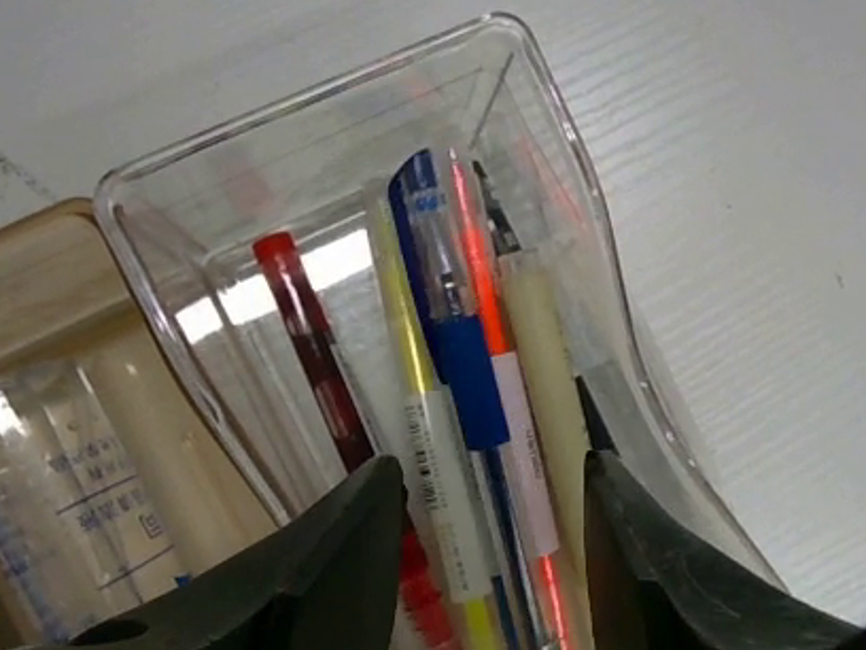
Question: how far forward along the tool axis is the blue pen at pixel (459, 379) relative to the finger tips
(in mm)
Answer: 36

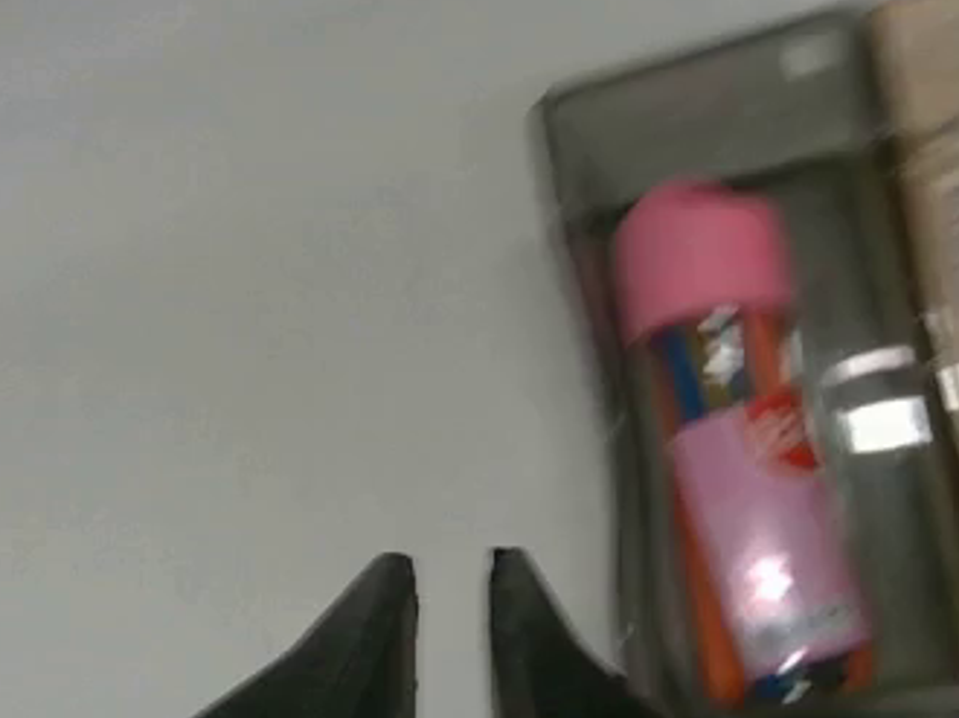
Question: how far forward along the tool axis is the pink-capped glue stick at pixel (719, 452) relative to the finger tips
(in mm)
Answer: 85

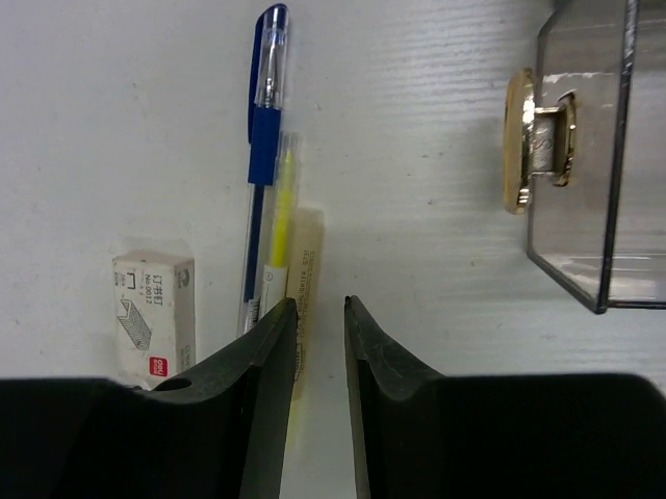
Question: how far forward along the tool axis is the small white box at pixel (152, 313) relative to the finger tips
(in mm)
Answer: 10

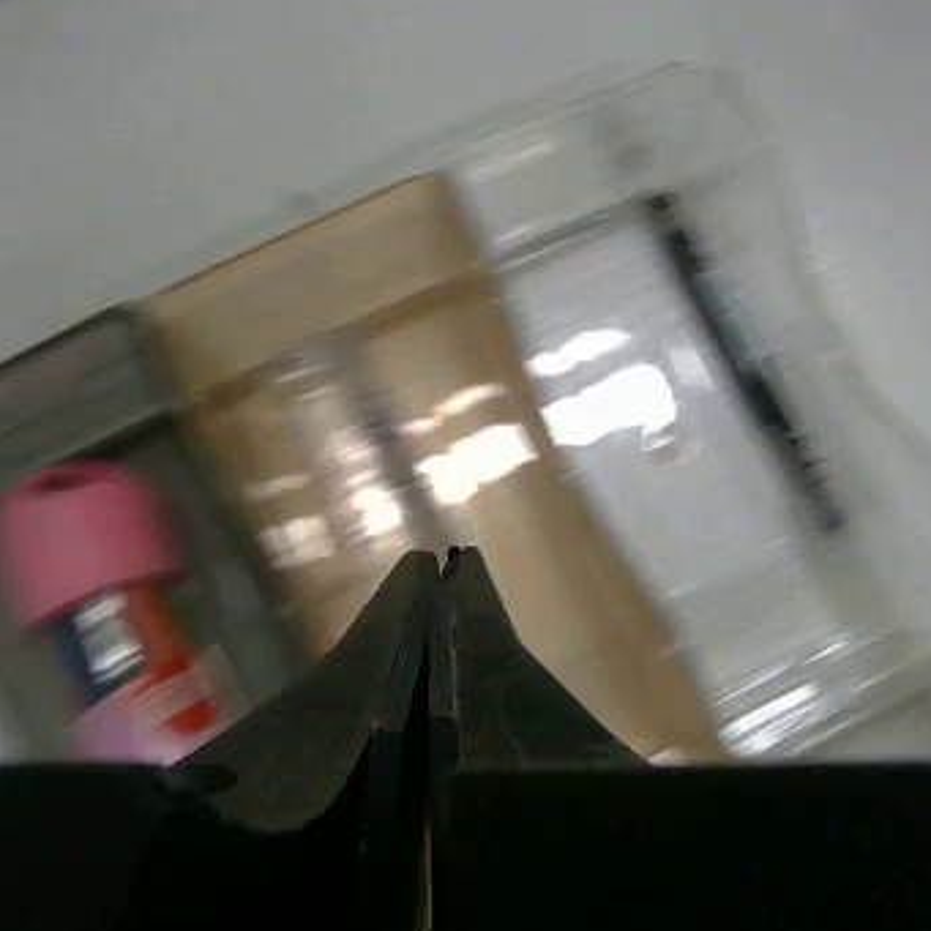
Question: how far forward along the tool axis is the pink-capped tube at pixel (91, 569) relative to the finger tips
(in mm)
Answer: 68

